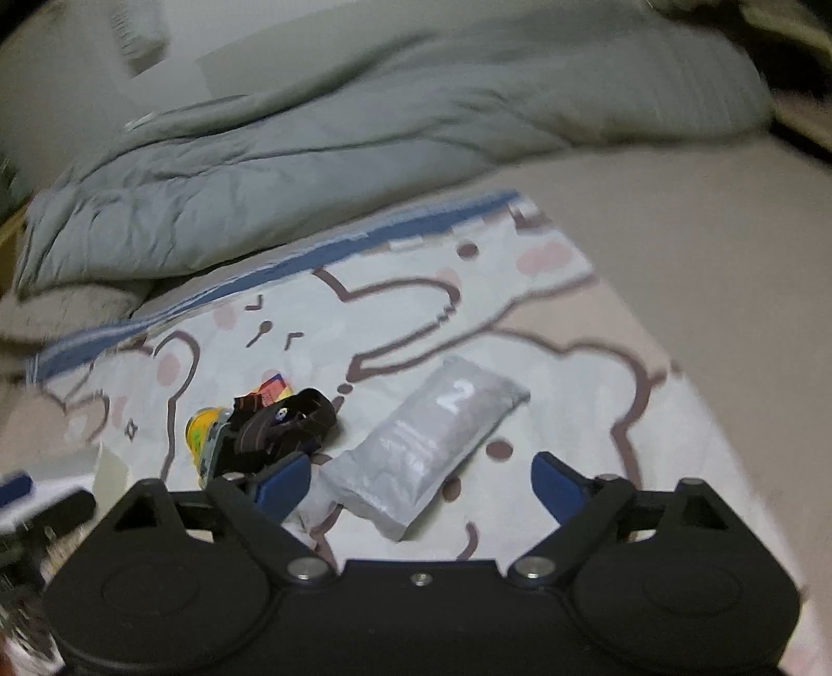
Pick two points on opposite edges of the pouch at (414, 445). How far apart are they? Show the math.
Real span ≈ 14.5 cm
Edges: (353, 513), (485, 368)
Span in the image = √((485 - 353)² + (513 - 368)²) = 196 px
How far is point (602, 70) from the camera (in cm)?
53.9
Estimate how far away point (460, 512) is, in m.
0.24
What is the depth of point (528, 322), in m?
0.34
